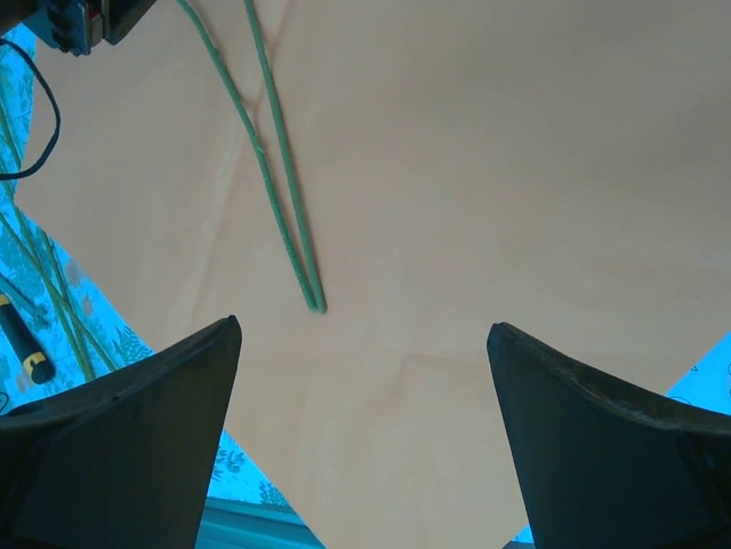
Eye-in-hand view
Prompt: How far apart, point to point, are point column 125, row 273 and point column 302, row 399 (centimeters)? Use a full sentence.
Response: The 3D distance between point column 125, row 273 and point column 302, row 399 comes to 22.3 cm.

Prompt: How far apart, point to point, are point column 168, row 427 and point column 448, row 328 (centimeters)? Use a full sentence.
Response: The 3D distance between point column 168, row 427 and point column 448, row 328 comes to 18.0 cm.

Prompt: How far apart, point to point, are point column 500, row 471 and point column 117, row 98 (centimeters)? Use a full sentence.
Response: The 3D distance between point column 500, row 471 and point column 117, row 98 comes to 40.2 cm.

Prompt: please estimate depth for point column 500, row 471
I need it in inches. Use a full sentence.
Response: Point column 500, row 471 has a depth from the camera of 10.1 in.

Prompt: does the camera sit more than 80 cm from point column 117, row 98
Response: no

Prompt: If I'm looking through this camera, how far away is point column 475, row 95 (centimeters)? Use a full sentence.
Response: The z-distance from the camera to point column 475, row 95 is 21.9 cm.

